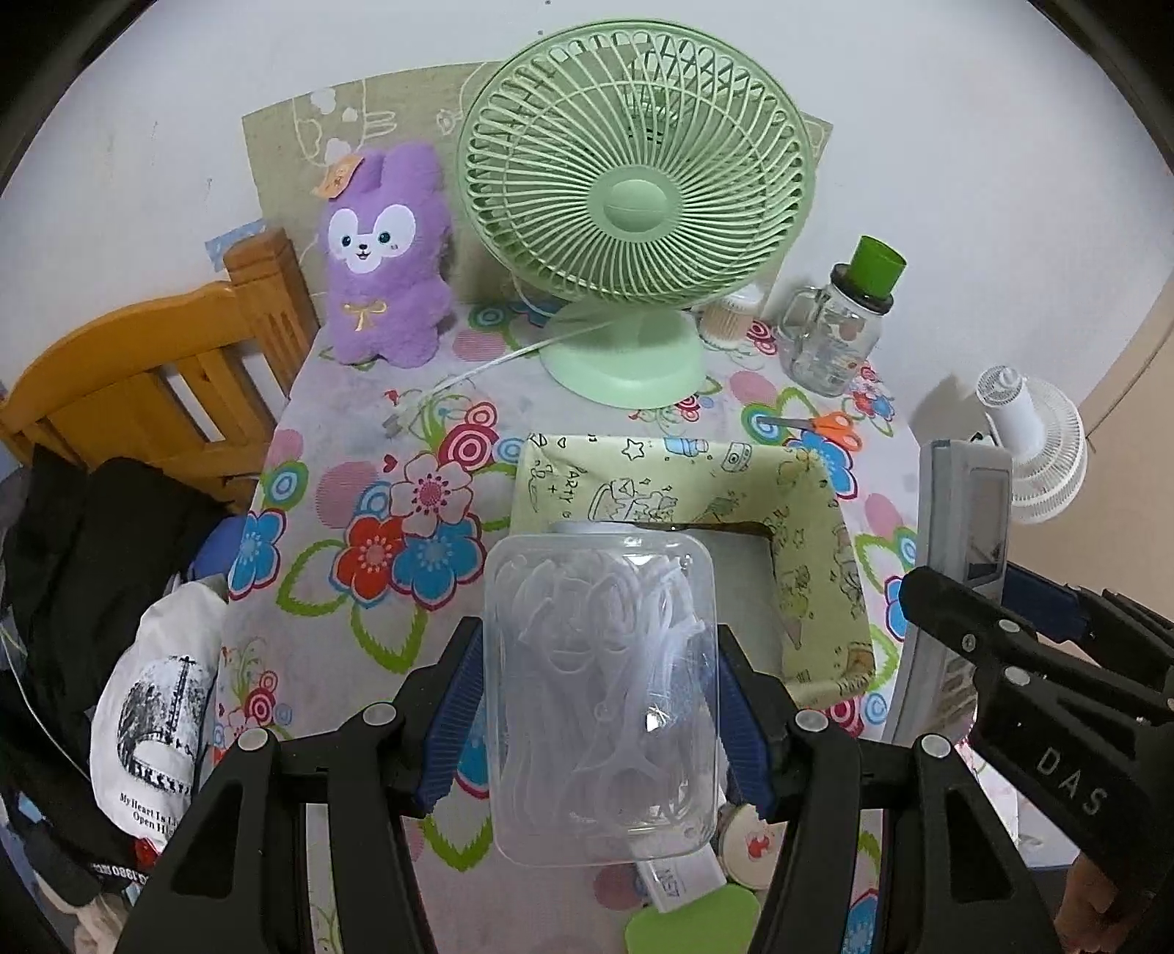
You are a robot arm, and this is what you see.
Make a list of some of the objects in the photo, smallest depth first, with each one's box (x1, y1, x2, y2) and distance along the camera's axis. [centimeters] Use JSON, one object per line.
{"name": "green desk fan", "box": [458, 21, 814, 409], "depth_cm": 18.8}
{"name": "purple plush toy", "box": [320, 142, 453, 368], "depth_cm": 31.2}
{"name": "green round object", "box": [846, 236, 907, 299], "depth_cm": 32.1}
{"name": "glass mason jar mug", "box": [779, 283, 883, 397], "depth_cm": 39.5}
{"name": "orange scissors", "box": [760, 412, 863, 453], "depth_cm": 43.6}

